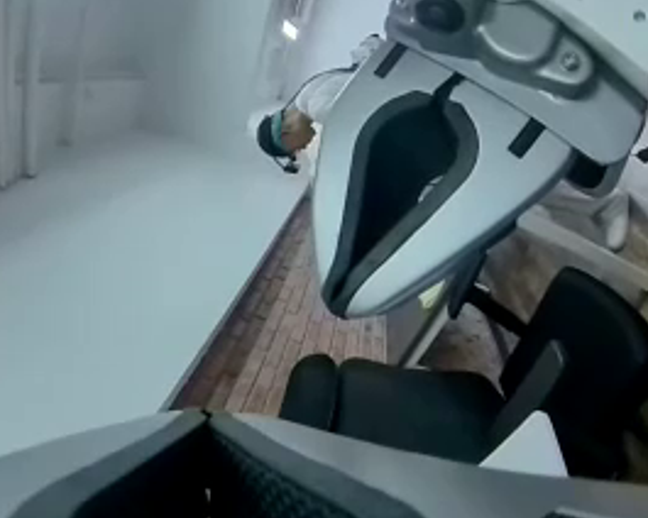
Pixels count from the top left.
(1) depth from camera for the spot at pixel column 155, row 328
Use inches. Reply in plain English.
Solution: The distance between the lens and the spot at pixel column 155, row 328 is 42.2 in.
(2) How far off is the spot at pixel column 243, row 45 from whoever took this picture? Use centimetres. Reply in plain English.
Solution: The spot at pixel column 243, row 45 is at a depth of 272.4 cm.
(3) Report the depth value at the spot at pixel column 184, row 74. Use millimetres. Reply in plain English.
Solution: The range from the camera to the spot at pixel column 184, row 74 is 2777 mm.
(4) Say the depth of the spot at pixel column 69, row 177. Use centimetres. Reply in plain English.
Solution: The camera sees the spot at pixel column 69, row 177 at a depth of 169.2 cm.
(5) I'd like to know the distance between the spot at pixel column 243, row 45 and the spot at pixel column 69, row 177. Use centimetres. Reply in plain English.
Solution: The segment joining the spot at pixel column 243, row 45 and the spot at pixel column 69, row 177 has a length of 186.2 cm.
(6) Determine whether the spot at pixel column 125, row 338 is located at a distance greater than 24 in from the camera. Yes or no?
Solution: Yes
